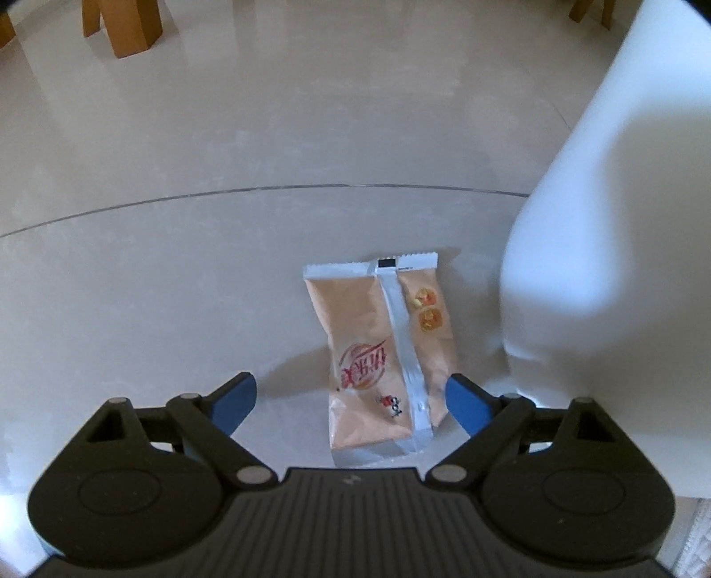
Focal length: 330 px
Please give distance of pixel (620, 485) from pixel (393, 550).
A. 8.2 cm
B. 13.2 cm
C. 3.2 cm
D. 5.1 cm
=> D
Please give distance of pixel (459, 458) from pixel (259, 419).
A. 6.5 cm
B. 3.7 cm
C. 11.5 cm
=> C
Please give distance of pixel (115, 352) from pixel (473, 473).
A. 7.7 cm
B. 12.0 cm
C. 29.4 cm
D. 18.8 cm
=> D
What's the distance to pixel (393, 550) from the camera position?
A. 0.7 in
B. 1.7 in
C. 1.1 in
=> B
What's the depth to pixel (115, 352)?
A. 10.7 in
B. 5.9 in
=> B
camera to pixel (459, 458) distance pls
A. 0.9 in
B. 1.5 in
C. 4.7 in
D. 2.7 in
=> D
